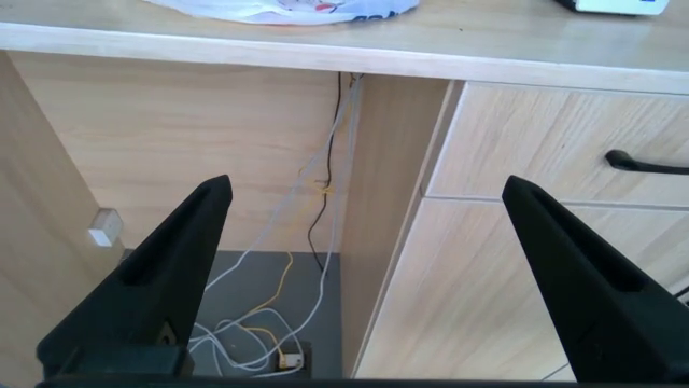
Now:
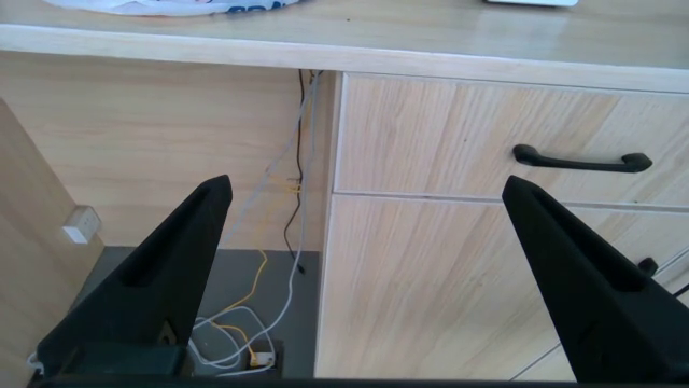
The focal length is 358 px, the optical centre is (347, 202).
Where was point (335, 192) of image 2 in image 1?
[426, 196]
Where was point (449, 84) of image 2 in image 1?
[563, 93]
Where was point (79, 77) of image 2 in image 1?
[115, 80]
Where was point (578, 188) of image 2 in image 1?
[660, 191]
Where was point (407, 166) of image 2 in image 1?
[502, 171]
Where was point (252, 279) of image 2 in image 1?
[276, 281]
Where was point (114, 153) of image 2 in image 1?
[144, 156]
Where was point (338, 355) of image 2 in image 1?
[382, 356]
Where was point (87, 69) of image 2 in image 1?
[125, 72]
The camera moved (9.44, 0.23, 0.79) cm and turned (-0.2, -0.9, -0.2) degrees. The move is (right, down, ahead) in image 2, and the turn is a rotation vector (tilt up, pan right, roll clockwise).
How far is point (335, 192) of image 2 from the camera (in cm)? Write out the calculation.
Match in image 1: (426, 196)
Lens distortion: small
With the camera's turn undone = (426, 196) rotated by (0.2, 0.9, 0.2) degrees = (432, 195)
Disparity in x = 432 − 335 = 97 px
Pixels from centre = 432 − 347 = 85 px
Depth = (focal length × move right − pixels from centre × move ahead) ÷ disparity = (358 × 9.44 − 85 × 0.79) ÷ 97 = (3379.52 − 67.15) ÷ 97 = 3312.37 ÷ 97 = 34.1 cm
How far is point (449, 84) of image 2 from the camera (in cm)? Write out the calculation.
Match in image 1: (563, 93)
Lens distortion: small
With the camera's turn undone = (563, 93) rotated by (0.2, 0.9, 0.2) degrees = (571, 91)
Disparity in x = 571 − 449 = 122 px
Pixels from centre = 571 − 347 = 224 px
Depth = (focal length × move right − pixels from centre × move ahead) ÷ disparity = (358 × 9.44 − 224 × 0.79) ÷ 122 = (3379.52 − 176.96) ÷ 122 = 3202.56 ÷ 122 = 26.3 cm
